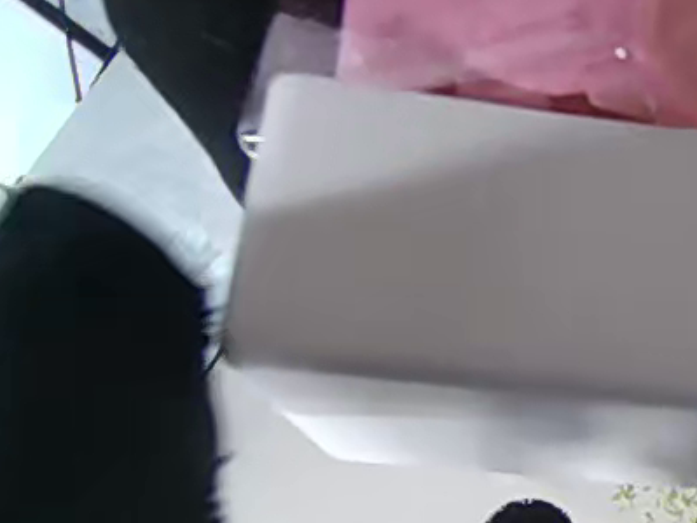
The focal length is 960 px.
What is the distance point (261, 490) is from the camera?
98.7cm

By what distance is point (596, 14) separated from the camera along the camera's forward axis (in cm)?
11.1

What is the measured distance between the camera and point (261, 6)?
145 mm

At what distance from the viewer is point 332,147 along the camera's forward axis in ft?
0.393

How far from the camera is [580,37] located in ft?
0.367

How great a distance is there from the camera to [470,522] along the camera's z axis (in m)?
0.798

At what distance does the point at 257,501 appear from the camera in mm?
980

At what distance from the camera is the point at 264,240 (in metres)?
0.118
